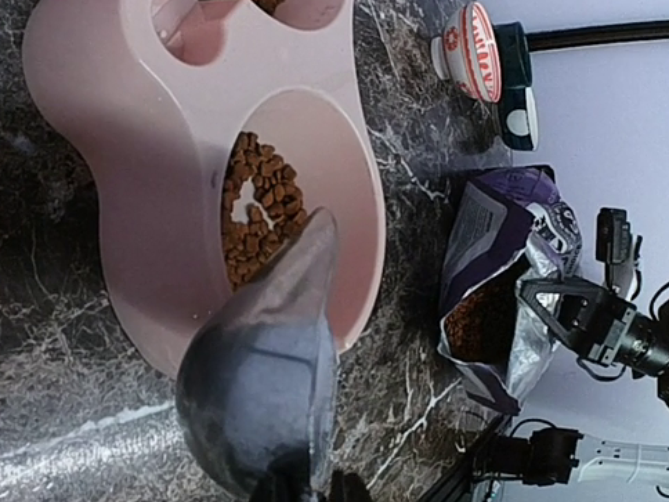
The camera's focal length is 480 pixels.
Measured in 3D, the distance from the surface at [549, 291] to the surface at [419, 425] is 18.5 cm.
Between the surface at [26, 246] and the surface at [549, 291], the one lying at greater depth is the surface at [549, 291].
Checking the surface at [31, 127] against the surface at [665, 8], the one with less depth is the surface at [31, 127].
Along the camera's viewing axis, the surface at [419, 425] is 45.8 cm out.
Relative to the camera, the surface at [102, 300] sits at a depth of 17.4 cm.
The z-distance from the camera to the surface at [119, 205] is 16.6 cm.
